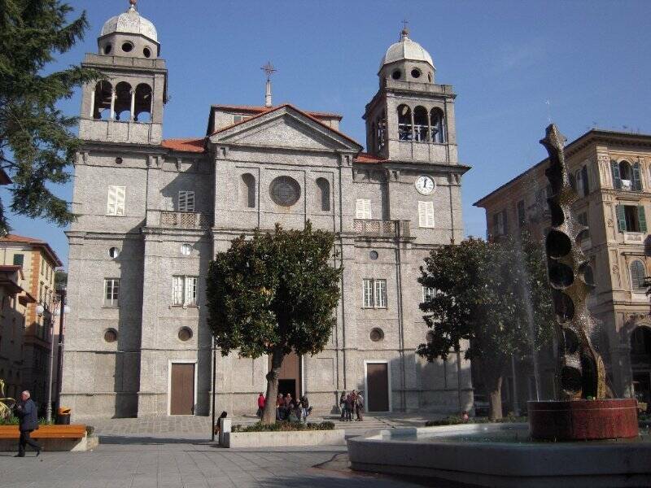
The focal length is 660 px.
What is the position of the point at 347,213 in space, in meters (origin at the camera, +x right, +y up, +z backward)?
(1.33, 1.89, -40.62)

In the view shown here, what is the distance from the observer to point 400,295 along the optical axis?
40406 millimetres

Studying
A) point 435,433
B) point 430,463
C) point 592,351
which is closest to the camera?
point 430,463

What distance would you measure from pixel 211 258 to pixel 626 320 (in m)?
26.3

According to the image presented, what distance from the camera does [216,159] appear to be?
39562 millimetres

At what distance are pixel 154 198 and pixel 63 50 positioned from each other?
52.4 ft

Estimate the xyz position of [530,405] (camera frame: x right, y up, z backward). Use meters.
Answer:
(4.27, -3.37, -13.71)

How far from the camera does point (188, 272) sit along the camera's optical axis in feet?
126

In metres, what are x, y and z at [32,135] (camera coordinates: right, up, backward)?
(-10.12, 3.76, -22.70)

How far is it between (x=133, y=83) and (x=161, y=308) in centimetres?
1470

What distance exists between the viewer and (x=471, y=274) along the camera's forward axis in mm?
30562

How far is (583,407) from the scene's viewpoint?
1266 centimetres

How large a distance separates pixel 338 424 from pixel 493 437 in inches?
658

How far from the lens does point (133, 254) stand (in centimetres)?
3875

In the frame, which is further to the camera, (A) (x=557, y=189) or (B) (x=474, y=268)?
(B) (x=474, y=268)

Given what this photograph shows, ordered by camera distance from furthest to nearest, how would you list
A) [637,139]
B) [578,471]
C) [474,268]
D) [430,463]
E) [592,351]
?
[637,139] → [474,268] → [592,351] → [430,463] → [578,471]

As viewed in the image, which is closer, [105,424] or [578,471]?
[578,471]

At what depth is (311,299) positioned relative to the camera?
2562cm

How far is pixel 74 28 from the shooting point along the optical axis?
24.2m

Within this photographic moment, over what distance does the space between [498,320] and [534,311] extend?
168 centimetres

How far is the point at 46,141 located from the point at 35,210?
269 cm

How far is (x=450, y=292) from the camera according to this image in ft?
102

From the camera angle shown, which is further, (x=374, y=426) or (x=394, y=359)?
(x=394, y=359)
